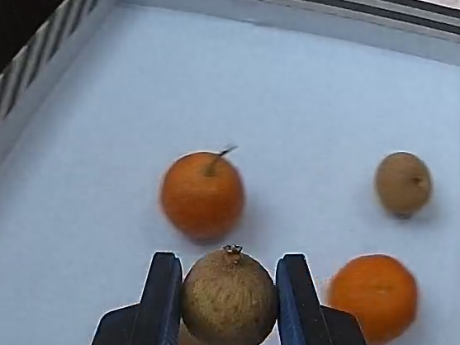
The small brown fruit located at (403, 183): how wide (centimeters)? 2.4 cm.
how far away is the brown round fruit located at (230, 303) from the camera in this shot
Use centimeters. 10.7 cm.
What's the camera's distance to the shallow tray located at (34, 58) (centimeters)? 23.0 cm.
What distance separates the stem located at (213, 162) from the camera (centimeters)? 18.5 cm.
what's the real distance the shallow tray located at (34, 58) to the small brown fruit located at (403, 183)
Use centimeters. 17.5 cm.
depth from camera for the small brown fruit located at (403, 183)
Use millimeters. 191 mm.
